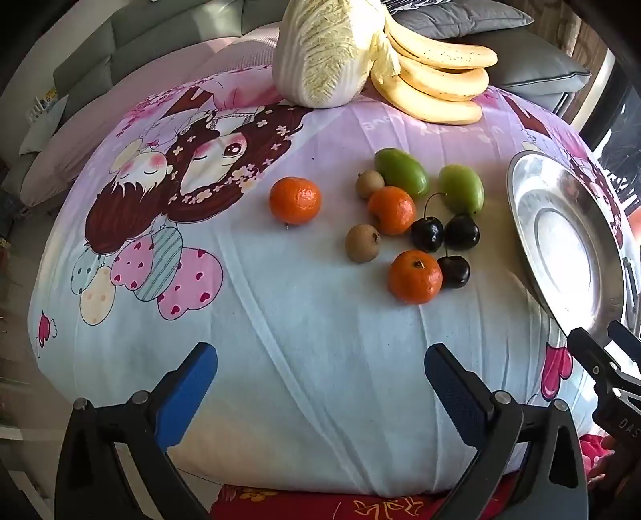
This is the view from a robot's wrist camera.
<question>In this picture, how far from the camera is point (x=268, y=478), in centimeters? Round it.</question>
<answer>The depth is 12 centimeters.</answer>
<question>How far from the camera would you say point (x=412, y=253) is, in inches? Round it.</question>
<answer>It's about 6 inches away.</answer>
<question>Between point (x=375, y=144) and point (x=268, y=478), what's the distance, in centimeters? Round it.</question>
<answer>It's about 30 centimeters.</answer>
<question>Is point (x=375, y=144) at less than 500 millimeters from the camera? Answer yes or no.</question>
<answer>Yes.</answer>
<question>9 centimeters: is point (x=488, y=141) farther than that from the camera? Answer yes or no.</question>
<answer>Yes.</answer>
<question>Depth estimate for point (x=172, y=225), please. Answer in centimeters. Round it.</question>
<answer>It's roughly 20 centimeters from the lens.</answer>
